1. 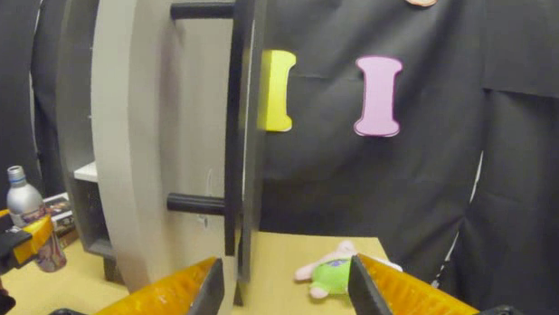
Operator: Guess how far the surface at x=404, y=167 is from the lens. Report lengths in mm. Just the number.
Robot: 879
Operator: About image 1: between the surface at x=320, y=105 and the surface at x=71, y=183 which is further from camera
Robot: surface at x=320, y=105
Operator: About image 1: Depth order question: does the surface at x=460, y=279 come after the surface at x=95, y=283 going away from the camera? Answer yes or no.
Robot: Yes.
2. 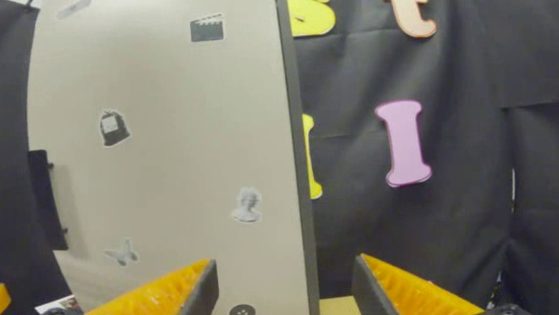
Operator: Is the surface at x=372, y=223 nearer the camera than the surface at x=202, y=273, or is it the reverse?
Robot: surface at x=202, y=273
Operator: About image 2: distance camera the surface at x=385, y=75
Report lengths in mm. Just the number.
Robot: 836
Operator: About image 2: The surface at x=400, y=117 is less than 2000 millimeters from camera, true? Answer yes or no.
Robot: Yes.
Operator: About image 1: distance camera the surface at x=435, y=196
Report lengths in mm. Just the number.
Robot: 891
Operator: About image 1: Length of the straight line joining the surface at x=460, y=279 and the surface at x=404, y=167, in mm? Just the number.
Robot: 576
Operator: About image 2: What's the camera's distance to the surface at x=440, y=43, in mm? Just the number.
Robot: 804
